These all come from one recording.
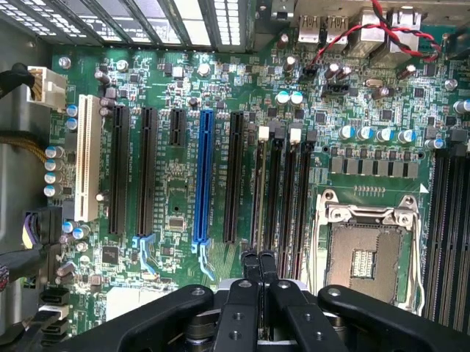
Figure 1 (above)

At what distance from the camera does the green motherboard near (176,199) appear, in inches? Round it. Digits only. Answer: 8
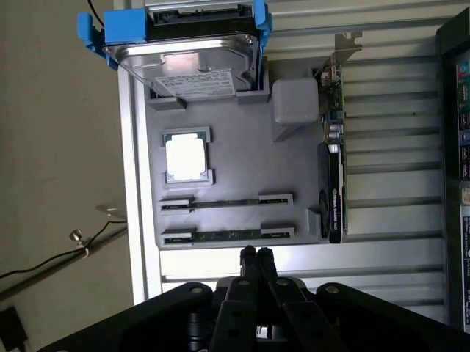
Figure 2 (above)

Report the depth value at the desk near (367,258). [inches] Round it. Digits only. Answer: 13
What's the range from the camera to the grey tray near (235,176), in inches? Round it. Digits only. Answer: 13
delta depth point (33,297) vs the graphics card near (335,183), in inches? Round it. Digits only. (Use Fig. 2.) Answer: 40
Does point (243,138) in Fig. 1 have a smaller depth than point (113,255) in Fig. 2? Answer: yes
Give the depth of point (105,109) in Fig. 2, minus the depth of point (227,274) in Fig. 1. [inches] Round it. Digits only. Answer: 40
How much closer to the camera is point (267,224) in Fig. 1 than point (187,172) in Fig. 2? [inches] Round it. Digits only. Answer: 4
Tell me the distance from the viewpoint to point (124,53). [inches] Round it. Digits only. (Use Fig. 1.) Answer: 8
